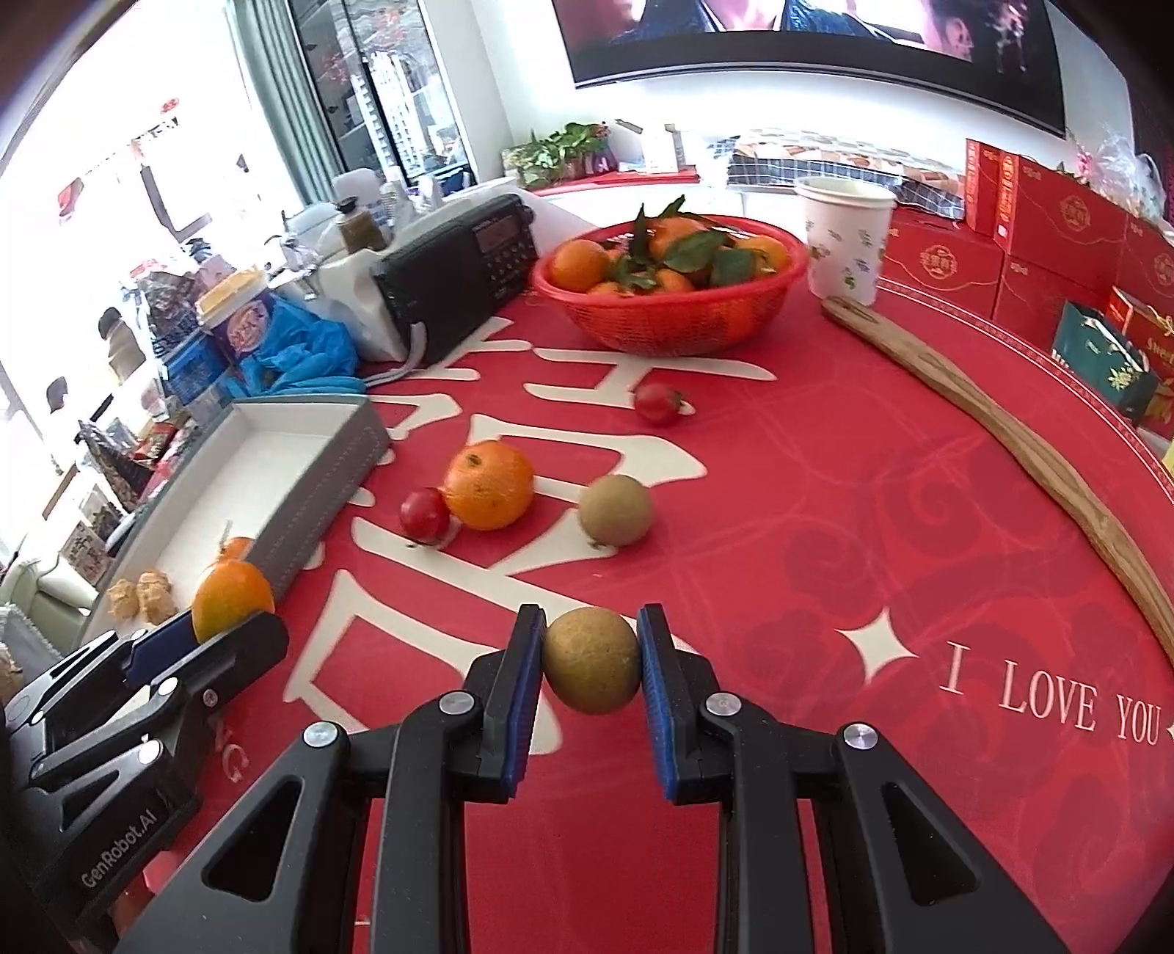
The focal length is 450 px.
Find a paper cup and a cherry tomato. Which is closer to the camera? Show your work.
Paper cup: at (850, 213), depth ≈ 20.3 cm
Cherry tomato: at (425, 511), depth ≈ 17.8 cm
Compare the depths: 17.8 < 20.3
Answer: cherry tomato
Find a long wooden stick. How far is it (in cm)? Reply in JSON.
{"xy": [907, 349], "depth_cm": 20.2}
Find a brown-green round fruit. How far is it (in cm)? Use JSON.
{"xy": [588, 647], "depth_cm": 10.2}
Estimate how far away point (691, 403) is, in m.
0.217
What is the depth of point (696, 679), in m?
0.089
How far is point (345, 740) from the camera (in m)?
0.065
